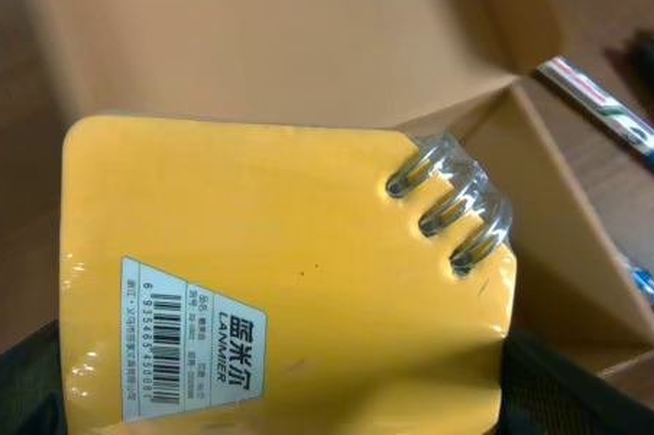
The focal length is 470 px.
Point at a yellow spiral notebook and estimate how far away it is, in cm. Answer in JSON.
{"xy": [288, 273], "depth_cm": 7.9}
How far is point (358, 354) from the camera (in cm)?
8.0
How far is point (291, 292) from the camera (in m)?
0.079
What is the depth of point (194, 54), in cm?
22.5
